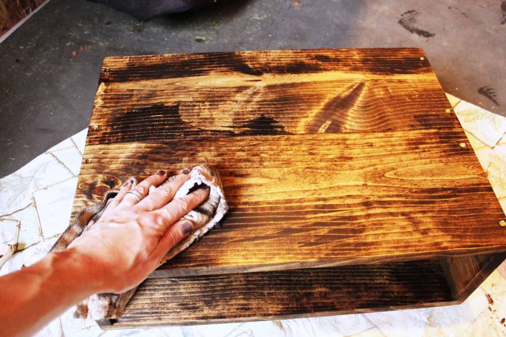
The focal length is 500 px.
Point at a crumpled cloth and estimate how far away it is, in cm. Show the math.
Location: (195, 216)
Edges: (75, 311), (221, 183)
Size in the image = sqrt((221 - 75)^2 + (311 - 183)^2) = 194 px
Actual size ≈ 23.0 cm
Depth = focal length * actual size / size in the image = 500 * 23.0 / 194 = 59.3 cm
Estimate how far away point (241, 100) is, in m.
0.718
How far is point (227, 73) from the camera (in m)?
0.749
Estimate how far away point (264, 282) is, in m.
0.729
